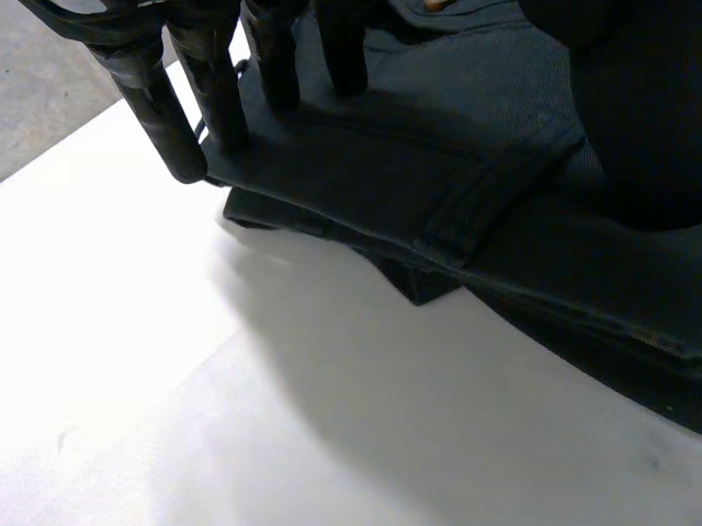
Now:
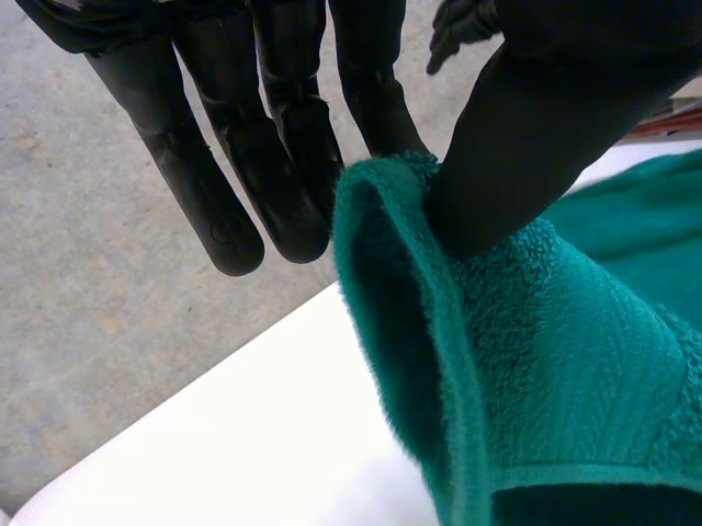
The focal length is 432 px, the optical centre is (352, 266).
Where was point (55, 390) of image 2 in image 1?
out of view
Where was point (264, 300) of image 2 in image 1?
[22, 117]
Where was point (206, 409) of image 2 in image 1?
out of view
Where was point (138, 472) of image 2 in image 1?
out of view
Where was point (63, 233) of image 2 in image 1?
out of view
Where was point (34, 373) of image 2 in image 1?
out of view
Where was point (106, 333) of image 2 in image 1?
out of view
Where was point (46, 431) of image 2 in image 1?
out of view
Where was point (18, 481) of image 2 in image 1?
out of view
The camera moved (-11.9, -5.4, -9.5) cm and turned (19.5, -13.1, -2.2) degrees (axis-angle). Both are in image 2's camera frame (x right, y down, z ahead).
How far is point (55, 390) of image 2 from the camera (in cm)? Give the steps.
Same point in image 1: out of view, so can't triangulate
Estimated depth ≈ 61.9 cm
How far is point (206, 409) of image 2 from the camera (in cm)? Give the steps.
Same point in image 1: out of view, so can't triangulate
Estimated depth ≈ 57.1 cm
